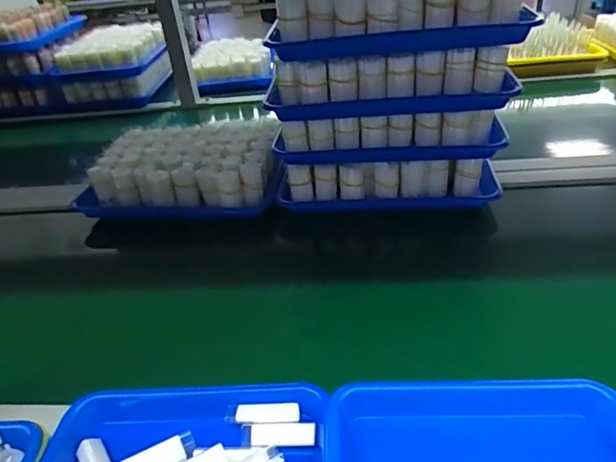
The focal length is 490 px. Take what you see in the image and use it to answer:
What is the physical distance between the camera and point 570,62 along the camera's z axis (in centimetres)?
119.5

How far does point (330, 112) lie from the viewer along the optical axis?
0.677 metres

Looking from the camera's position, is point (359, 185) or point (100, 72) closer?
point (359, 185)

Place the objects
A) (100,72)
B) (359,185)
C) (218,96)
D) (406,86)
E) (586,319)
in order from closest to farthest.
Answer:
(406,86)
(359,185)
(586,319)
(100,72)
(218,96)

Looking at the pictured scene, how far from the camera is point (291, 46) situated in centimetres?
62.3

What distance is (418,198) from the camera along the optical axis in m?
0.746

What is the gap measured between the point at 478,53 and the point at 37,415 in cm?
66.3

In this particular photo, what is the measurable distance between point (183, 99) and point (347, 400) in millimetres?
1019

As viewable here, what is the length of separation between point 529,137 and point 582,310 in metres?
0.609

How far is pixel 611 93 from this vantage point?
4.174ft

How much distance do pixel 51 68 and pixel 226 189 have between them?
862mm

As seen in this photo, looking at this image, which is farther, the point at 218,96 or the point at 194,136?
the point at 218,96

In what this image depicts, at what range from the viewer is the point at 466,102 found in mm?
658

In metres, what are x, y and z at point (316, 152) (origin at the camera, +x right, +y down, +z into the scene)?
(0.012, -0.115, 0.713)

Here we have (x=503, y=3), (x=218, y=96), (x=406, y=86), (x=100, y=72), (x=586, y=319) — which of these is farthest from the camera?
(x=218, y=96)

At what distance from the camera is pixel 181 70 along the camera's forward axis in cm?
120.5

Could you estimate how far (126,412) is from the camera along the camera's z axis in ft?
1.534

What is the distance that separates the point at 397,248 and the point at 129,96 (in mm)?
852

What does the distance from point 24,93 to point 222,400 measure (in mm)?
1168

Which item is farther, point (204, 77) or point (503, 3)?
point (204, 77)

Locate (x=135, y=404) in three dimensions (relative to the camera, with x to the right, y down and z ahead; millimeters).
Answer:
(-168, 169, 473)

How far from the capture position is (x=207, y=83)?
1.265m

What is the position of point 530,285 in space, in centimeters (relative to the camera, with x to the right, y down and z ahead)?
(38.9, 9.6, 84.9)
